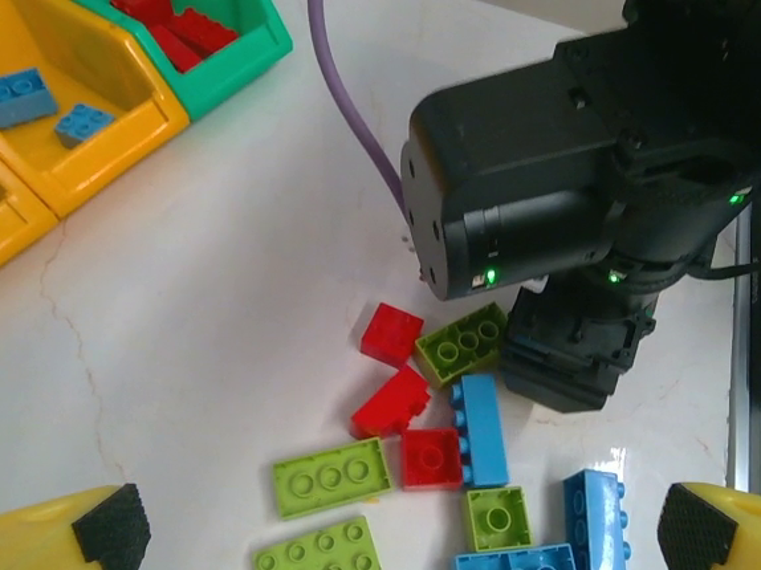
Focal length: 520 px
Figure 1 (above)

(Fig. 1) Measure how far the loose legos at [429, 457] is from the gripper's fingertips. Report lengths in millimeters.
Approx. 209 mm.
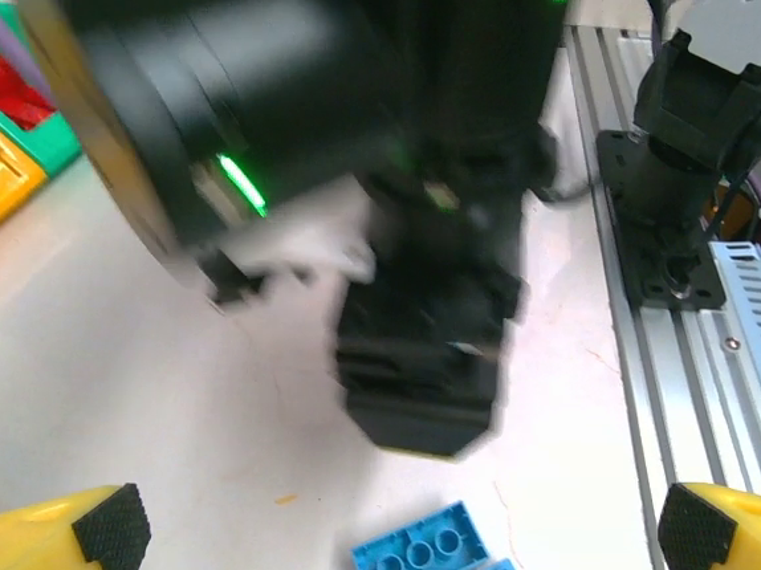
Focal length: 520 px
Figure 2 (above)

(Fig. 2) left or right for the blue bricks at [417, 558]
Right.
